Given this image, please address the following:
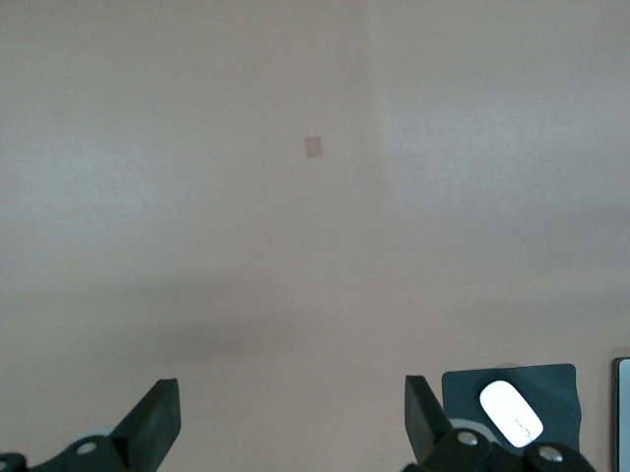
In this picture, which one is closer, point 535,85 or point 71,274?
point 535,85

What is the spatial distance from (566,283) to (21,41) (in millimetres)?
880

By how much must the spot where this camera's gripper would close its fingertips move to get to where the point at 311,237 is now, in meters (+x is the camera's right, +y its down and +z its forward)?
(0.001, -0.066, 0.406)

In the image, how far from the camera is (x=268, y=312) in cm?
58.1

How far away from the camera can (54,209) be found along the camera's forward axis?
57.3 centimetres

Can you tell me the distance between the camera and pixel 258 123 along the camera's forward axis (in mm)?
557

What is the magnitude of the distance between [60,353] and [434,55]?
0.72 metres

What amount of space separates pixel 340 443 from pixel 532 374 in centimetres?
31.6

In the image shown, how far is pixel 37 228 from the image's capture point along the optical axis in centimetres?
57.5

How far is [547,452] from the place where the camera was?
0.10 meters

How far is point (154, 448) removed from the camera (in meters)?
0.13

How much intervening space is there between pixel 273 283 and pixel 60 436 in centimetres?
42.4

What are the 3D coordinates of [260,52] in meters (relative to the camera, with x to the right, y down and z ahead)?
(-0.083, -0.271, 0.548)

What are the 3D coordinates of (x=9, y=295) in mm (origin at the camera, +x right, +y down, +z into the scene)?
(-478, 85, 585)

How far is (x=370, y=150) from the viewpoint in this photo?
55.8 cm

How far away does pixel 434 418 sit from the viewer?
116mm

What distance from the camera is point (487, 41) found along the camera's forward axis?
54.1 centimetres

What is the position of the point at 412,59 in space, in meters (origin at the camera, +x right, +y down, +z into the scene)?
(0.136, -0.260, 0.545)

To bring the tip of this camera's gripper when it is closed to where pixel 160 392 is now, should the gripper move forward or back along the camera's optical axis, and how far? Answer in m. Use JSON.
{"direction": "back", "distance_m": 0.028}

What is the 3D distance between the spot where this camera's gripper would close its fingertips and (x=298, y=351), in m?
0.44

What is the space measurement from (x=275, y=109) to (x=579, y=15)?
45.1 centimetres

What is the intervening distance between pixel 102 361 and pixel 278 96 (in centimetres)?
48.8

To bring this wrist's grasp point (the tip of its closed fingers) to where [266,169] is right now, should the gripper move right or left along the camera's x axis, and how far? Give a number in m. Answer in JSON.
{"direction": "left", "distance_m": 0.066}

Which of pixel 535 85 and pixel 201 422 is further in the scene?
pixel 201 422
